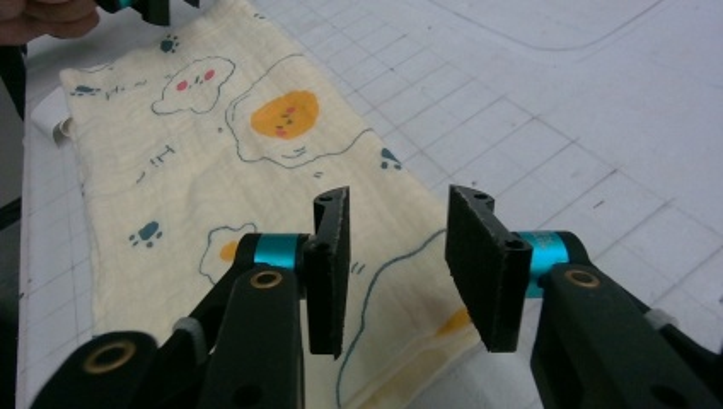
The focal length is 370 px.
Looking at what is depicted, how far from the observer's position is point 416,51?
0.676 feet

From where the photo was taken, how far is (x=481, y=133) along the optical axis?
0.539 ft

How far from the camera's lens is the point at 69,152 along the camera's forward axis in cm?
23.4

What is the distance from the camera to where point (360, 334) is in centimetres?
12.3

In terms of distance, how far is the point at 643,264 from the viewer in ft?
0.391

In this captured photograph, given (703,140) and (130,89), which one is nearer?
(703,140)

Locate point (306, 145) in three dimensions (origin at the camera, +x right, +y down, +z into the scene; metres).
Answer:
(-0.027, -0.030, 0.184)

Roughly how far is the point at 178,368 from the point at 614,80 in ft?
0.636

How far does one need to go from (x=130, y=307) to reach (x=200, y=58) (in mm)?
179

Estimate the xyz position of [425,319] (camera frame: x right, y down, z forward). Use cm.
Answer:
(2.2, 3.8, 12.2)

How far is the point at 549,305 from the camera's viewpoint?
0.215 feet

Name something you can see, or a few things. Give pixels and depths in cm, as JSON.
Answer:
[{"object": "cloth", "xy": [256, 171], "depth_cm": 18.4}]

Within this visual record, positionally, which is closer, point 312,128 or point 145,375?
point 145,375

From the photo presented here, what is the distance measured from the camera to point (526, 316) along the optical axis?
0.102m

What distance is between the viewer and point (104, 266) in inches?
6.79

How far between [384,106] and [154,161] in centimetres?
13.3

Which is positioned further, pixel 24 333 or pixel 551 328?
pixel 24 333

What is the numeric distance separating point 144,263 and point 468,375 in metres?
0.145
